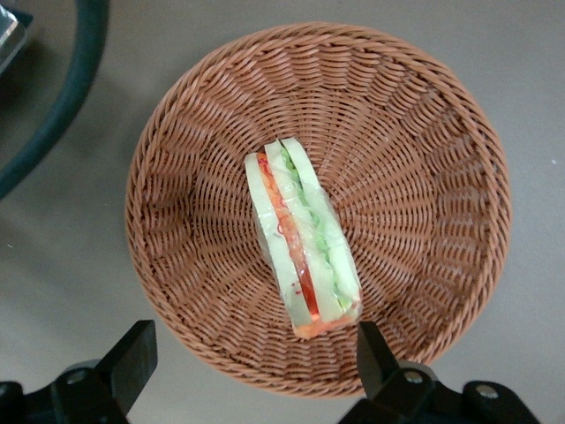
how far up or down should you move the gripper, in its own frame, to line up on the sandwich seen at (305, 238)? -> up: 2.8 centimetres
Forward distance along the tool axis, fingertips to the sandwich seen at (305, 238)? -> 6.3 centimetres
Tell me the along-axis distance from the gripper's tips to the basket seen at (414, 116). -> 12.4 centimetres
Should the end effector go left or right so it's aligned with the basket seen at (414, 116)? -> right
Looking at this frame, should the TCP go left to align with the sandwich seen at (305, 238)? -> no
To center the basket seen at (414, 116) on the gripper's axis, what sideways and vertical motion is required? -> right: 11.5 centimetres and up: 11.2 centimetres
